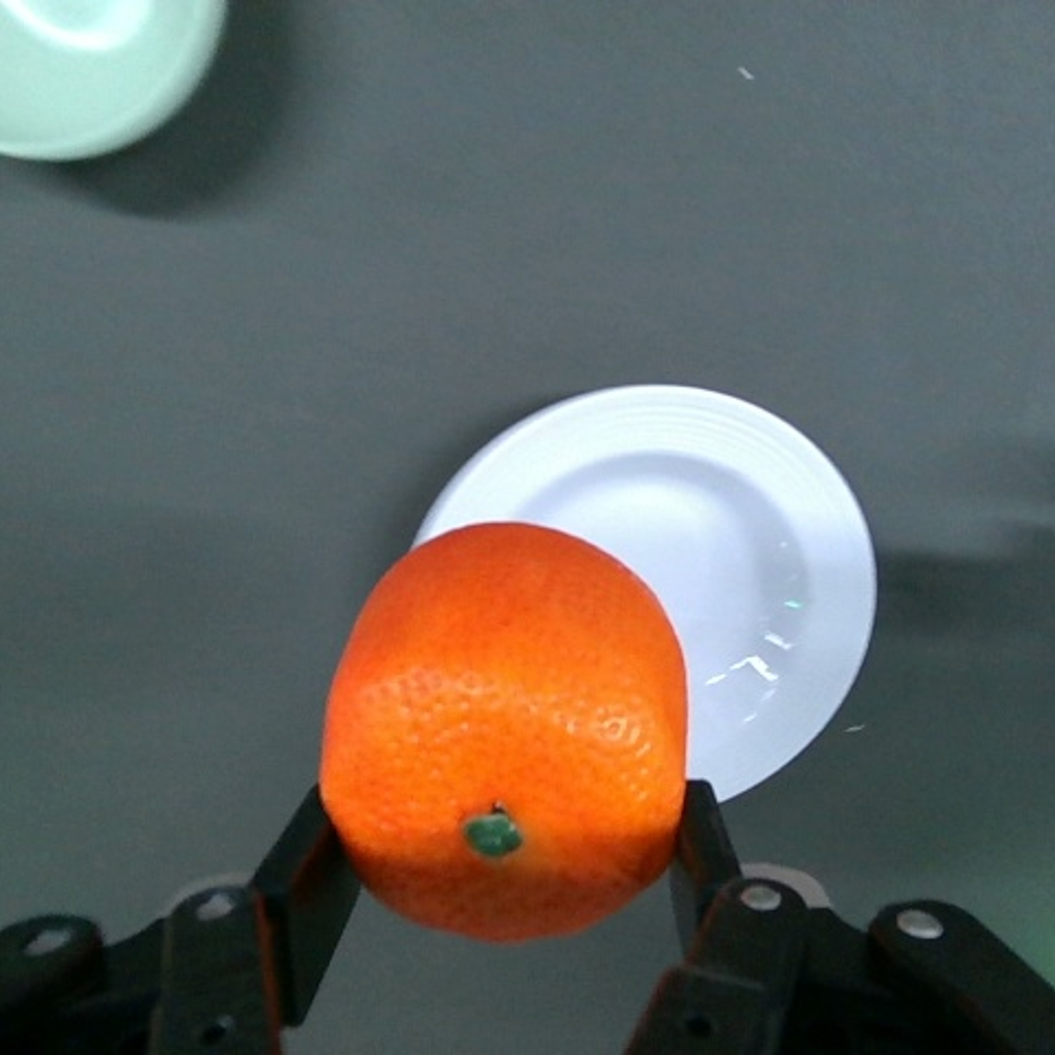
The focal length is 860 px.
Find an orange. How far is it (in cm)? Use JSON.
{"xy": [504, 746], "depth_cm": 13.1}
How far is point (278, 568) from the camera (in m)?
0.41
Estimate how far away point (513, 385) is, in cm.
39.4
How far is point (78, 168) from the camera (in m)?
0.34
